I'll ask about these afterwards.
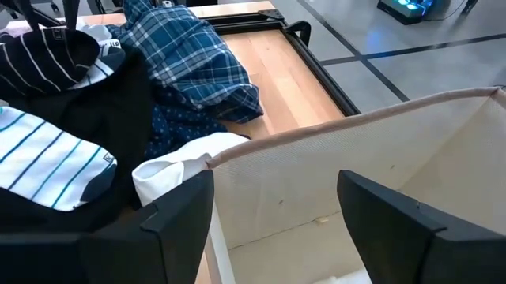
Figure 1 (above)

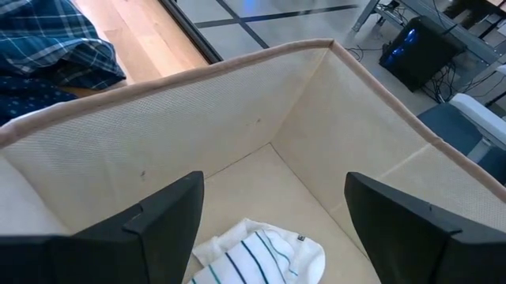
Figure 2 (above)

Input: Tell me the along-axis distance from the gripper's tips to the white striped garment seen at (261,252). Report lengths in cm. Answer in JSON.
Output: {"value_cm": 12}
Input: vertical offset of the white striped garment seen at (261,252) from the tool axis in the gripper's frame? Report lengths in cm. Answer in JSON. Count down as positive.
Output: {"down_cm": 15}
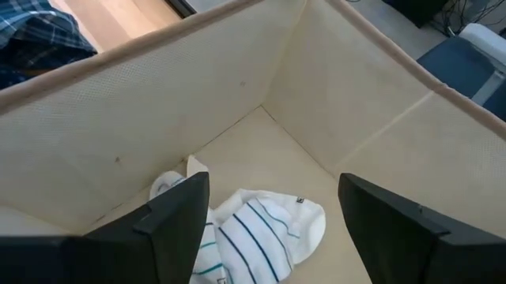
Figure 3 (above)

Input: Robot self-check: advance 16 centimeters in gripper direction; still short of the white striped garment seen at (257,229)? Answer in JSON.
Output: {"value": false}
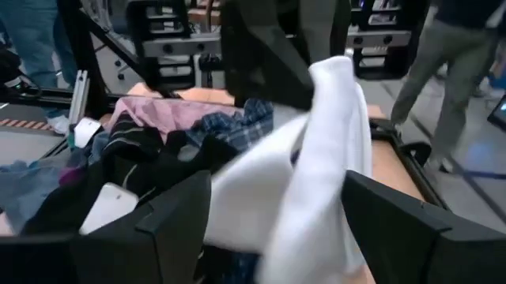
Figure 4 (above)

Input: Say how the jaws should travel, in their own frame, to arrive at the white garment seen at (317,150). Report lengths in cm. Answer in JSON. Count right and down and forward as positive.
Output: {"right_cm": 1, "down_cm": -2, "forward_cm": 0}
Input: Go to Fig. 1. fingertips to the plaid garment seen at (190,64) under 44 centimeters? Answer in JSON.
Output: {"value": true}
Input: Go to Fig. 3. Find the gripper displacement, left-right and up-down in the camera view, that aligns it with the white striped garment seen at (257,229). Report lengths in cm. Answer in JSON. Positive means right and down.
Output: {"right_cm": -1, "down_cm": 12}
